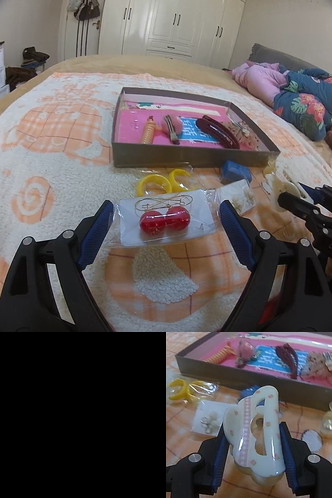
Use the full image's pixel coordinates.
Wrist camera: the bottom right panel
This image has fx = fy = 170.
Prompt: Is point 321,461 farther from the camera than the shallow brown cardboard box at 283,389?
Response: no

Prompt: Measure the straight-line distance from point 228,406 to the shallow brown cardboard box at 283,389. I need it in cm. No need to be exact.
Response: approximately 7 centimeters

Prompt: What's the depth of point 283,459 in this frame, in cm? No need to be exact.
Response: approximately 9 centimeters

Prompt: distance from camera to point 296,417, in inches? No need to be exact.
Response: approximately 8 inches

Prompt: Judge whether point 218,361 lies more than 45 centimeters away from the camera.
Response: no

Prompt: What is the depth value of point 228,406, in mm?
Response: approximately 185 millimeters

